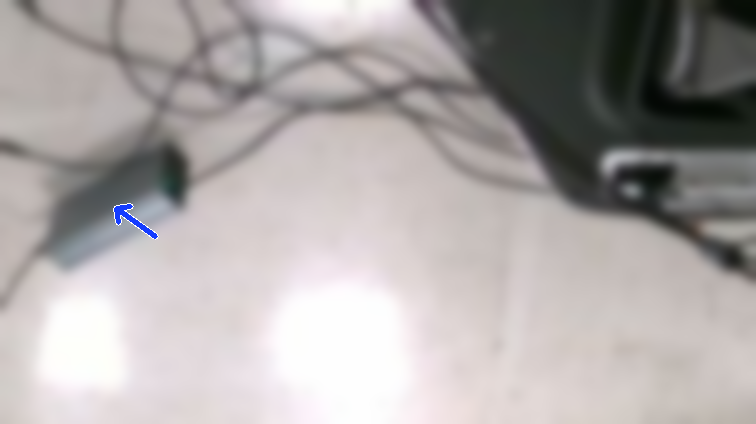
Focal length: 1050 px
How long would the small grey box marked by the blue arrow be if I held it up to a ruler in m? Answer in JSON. {"result_m": 0.22}
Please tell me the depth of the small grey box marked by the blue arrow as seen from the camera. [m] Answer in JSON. {"result_m": 1.38}
